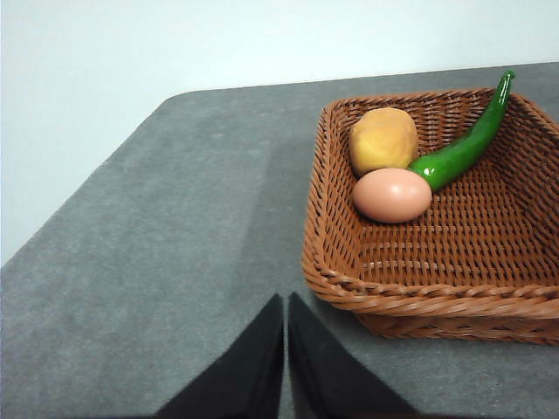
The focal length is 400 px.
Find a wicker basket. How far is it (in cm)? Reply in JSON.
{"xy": [488, 288], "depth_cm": 18.9}
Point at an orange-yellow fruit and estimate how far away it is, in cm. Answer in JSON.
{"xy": [383, 139], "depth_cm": 33.9}
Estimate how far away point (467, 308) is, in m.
0.185
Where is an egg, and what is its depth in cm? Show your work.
Location: (392, 194)
Opposite edges: (352, 195), (431, 195)
Size in pixels = 431 − 352 = 79 px
Real size ≈ 5.9 cm
Distance = focal length × real size / size in pixels = 400 × 5.9 / 79 = 29.9 cm
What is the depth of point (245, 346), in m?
0.090
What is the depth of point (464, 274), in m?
0.270
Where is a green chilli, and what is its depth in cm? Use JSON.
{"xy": [463, 148], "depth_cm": 35.0}
